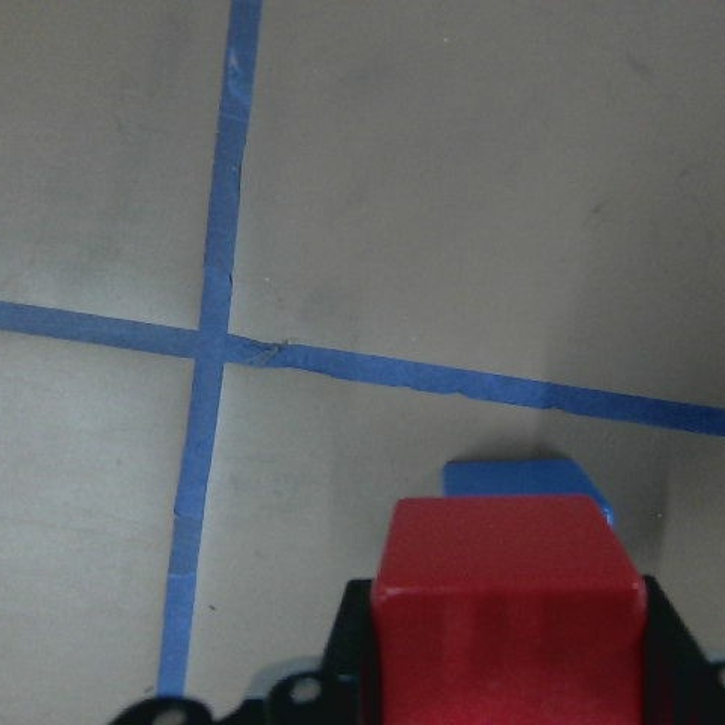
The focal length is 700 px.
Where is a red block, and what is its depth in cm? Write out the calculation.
Position in the image: (509, 603)
Opposite edges: (373, 610), (645, 610)
Size in pixels = 645 - 373 = 272 px
True size ≈ 4.9 cm
Depth = focal length · true size / size in pixels = 700 · 4.9 / 272 = 12.6 cm
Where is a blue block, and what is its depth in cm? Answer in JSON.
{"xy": [556, 475], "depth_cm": 23.7}
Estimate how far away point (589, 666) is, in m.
0.127
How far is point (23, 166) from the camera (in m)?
0.231
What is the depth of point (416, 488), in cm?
25.1
